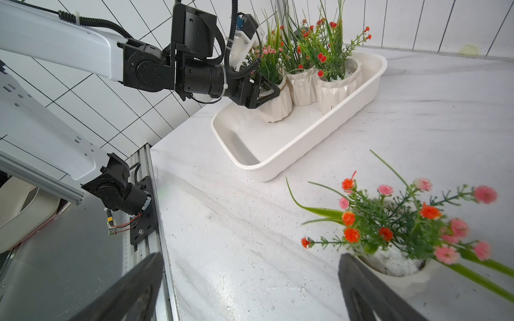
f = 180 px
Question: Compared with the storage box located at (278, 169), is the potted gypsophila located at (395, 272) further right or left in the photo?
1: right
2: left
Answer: 1

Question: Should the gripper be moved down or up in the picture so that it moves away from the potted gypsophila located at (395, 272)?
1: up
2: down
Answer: 1

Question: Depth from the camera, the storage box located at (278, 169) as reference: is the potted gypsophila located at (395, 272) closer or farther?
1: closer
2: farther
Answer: 1

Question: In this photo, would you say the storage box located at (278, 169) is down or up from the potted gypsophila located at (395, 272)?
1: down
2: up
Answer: 2

